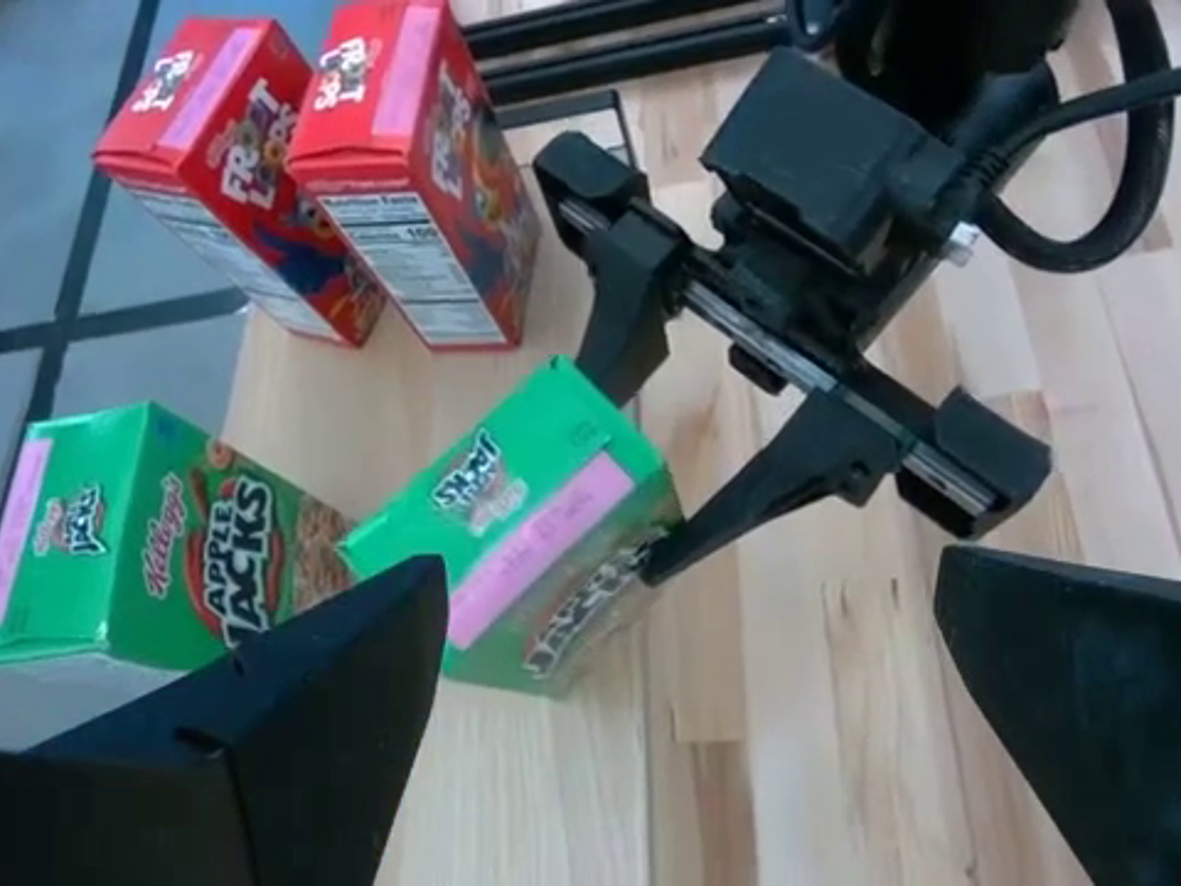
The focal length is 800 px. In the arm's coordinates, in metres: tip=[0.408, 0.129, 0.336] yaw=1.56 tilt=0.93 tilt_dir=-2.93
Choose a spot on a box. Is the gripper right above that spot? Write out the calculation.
Box: at (522, 552)
Spot straight below the gripper: (840, 837)
Offset right in the picture ≈ -0.048 m
Offset up in the picture ≈ 0.034 m
Picture right, in the arm's axes = (cos(yaw), sin(yaw)) = (cos(1.56), sin(1.56)) = (0.011, 1.000)
Picture up, in the arm's axes = (-sin(yaw), cos(yaw)) = (-1.000, 0.011)
Move = offset right * picture right + offset up * picture up = -0.048 * (0.011, 1.000) + 0.034 * (-1.000, 0.011) = (-0.035, -0.048) m
Target = tip + move = (0.408, 0.129) + (-0.035, -0.048) = (0.373, 0.081) m
Length of the move = sqrt((-0.035)^2 + (-0.048)^2) = 0.059 m
Lined up (within 0.02 m)? 0.059 >= 0.02, so no
